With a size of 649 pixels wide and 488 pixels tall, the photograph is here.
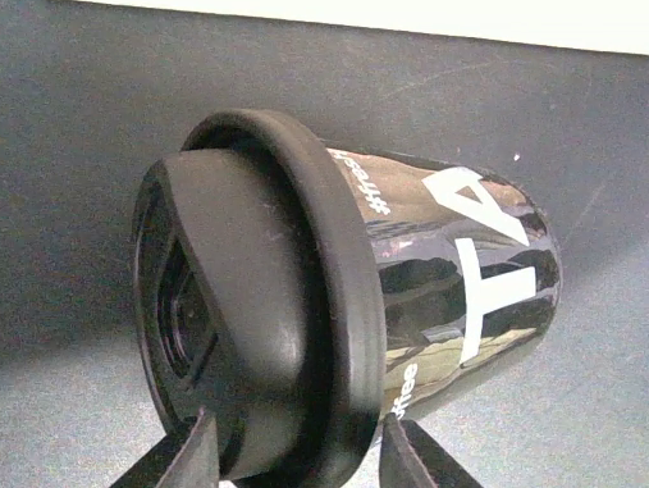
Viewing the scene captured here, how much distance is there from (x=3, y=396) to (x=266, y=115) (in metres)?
0.11

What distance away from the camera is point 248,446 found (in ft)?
0.28

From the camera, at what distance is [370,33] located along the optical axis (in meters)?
0.19

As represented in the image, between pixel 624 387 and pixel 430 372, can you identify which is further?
pixel 624 387

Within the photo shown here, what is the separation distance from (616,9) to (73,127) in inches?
7.87

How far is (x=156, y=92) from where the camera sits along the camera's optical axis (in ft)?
0.50

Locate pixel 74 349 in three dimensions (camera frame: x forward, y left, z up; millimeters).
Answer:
(140, 73, -30)

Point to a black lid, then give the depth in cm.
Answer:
[257,306], 8.2 cm

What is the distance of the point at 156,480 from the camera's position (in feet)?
0.21

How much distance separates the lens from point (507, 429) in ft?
0.70

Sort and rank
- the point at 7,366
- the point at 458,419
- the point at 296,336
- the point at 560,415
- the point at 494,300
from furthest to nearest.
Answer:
the point at 560,415 > the point at 458,419 > the point at 7,366 > the point at 494,300 > the point at 296,336

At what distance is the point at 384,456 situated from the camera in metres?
0.09

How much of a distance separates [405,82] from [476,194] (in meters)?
0.09

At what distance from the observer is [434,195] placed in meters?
0.11

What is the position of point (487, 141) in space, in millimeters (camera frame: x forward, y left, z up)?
(213, -67, 42)

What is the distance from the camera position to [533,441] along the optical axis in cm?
22.1

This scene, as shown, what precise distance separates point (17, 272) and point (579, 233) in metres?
0.23

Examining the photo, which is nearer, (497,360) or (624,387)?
(497,360)
